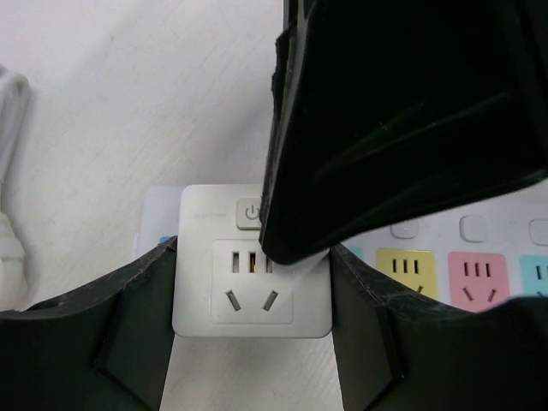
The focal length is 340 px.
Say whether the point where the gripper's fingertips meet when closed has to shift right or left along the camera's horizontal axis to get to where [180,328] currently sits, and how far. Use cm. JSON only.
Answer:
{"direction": "left", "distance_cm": 2.6}

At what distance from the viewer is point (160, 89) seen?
25.2 cm

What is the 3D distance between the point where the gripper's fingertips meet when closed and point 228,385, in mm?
110

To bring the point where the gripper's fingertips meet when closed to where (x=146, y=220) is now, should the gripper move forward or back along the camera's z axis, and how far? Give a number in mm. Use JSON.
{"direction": "forward", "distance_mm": 79}

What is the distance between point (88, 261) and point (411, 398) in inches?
8.43

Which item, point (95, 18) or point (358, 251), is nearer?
point (358, 251)

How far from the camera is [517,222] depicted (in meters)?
0.204

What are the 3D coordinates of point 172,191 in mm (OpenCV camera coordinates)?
(-66, -12, 234)

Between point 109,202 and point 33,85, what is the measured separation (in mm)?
112

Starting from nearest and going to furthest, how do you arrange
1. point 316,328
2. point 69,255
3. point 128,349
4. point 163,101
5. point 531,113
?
point 531,113 < point 128,349 < point 316,328 < point 69,255 < point 163,101

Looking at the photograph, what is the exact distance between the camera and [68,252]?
8.74 inches

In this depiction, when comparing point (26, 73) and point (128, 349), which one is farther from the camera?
point (26, 73)

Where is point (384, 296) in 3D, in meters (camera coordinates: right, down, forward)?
(0.029, 0.022, 0.082)

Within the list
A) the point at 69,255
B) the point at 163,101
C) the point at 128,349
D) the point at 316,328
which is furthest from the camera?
the point at 163,101

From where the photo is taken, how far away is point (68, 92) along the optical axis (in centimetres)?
24.9

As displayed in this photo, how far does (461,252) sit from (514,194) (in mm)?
64

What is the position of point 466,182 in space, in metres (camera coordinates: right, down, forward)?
(0.045, -0.006, 0.076)

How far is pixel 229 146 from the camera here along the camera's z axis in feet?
0.797

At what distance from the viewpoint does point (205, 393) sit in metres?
0.205

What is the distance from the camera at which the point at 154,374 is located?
0.352 feet

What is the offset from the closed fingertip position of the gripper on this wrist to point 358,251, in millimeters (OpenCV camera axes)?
(59, 8, 48)

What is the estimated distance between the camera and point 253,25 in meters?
0.268

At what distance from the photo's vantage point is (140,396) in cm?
9.6

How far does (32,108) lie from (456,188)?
0.929 feet

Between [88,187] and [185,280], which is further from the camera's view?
[88,187]

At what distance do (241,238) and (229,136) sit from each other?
135 mm

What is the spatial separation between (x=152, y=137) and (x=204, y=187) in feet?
0.430
